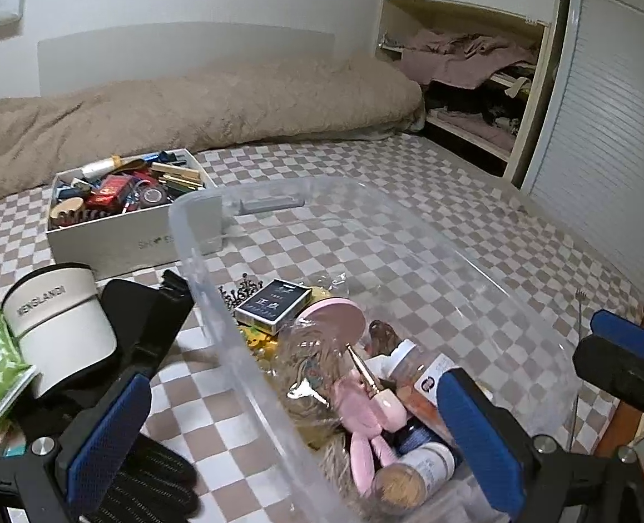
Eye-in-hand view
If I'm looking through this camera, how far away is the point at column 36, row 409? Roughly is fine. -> 27 cm
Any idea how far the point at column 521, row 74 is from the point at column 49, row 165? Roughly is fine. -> 148 cm
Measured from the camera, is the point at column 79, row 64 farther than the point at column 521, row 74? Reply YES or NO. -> NO
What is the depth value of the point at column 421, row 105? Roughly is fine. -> 121 cm
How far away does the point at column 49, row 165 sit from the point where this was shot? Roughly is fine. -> 67 cm
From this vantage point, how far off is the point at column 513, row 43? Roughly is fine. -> 94 cm
